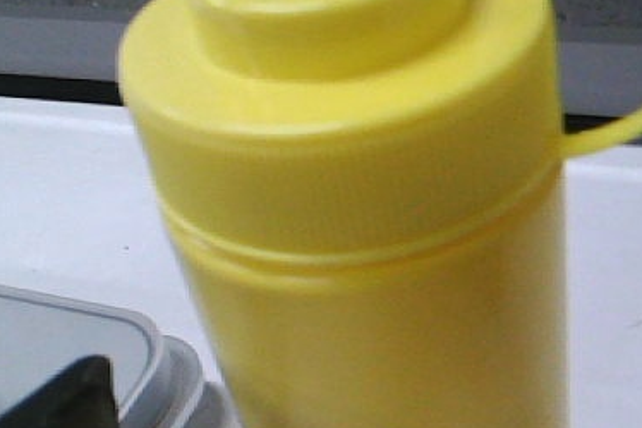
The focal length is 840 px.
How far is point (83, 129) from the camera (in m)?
0.43
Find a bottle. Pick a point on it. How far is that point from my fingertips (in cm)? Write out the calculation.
Where the fingertips would meet: at (419, 415), depth ≈ 11.7 cm
Bottle: at (340, 91), depth ≈ 10.0 cm
Forward = object depth - fingertip depth = 10.0 - 11.7 = -1.7 cm
Right of the fingertips ≈ -1.0 cm
Down from the fingertips ≈ -4.3 cm
Distance = √(forward² + right² + down²) = √((-1.7)² + (-1.0)² + (-4.3)²) = 4.7 cm
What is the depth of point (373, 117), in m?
0.10
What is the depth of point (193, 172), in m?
0.10
